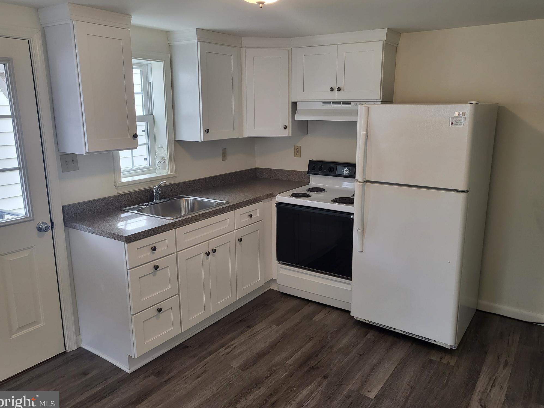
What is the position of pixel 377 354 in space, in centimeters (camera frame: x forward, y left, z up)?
(269, -67, -96)

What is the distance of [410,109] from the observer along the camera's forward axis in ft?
8.26

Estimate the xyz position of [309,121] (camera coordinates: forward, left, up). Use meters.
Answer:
(3.70, -0.33, 0.73)

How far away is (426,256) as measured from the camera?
2.63m

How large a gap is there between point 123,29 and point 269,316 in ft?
7.11

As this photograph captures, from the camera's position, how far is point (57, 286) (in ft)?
8.57

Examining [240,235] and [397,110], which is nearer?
[397,110]

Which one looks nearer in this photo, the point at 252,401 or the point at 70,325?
the point at 252,401

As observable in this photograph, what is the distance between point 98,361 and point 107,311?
1.15 feet

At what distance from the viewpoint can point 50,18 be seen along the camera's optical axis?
2320mm

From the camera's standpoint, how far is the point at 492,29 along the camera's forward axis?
2868 millimetres

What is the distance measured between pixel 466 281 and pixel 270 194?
154 cm

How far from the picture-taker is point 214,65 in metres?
3.17

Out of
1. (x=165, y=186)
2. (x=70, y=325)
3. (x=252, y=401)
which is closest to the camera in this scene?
(x=252, y=401)

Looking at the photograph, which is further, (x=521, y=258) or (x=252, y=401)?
(x=521, y=258)

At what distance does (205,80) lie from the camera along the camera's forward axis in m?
3.11

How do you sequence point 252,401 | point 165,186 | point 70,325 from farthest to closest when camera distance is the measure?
point 165,186
point 70,325
point 252,401

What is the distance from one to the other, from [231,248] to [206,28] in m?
1.57

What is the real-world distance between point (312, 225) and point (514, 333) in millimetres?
1577

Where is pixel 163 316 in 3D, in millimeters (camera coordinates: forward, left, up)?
(2599, 666, -693)

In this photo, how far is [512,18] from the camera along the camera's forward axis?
2694mm

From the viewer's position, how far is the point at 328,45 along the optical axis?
3.21 meters

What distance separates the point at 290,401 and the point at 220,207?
132cm
